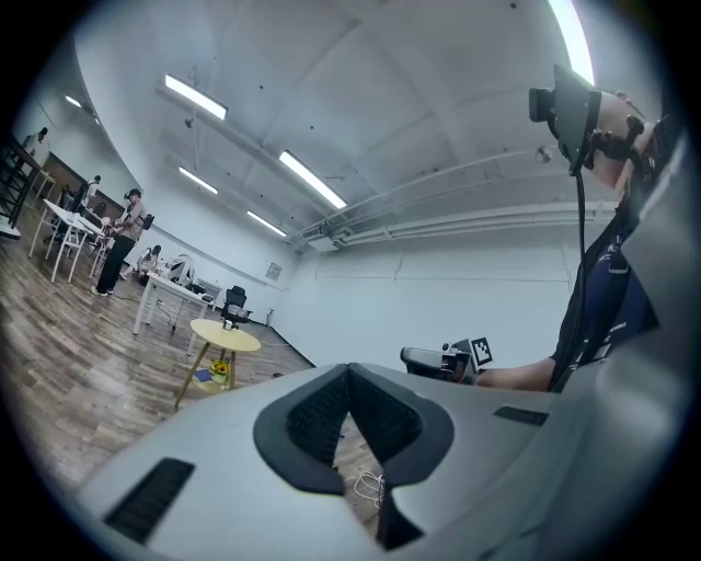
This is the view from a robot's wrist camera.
yellow table position in the image:
(x=225, y=335)
closer one (the spot at pixel (x=264, y=327), the spot at pixel (x=353, y=274)):
The spot at pixel (x=353, y=274).
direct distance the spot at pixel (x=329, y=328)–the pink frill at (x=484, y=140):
Not in this picture.
